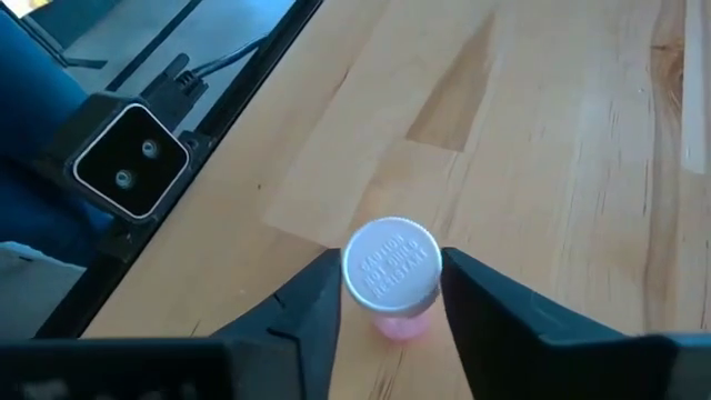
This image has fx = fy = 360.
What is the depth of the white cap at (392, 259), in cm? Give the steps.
Real size: about 2.7 cm
Endpoints: (392, 217), (392, 317)
Apparent size = 317 - 217 = 100 px
Depth = focal length * real size / apparent size = 360 * 2.7 / 100 = 9.7 cm
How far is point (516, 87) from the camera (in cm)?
19.7
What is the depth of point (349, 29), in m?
0.244
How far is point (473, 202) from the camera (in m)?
0.166
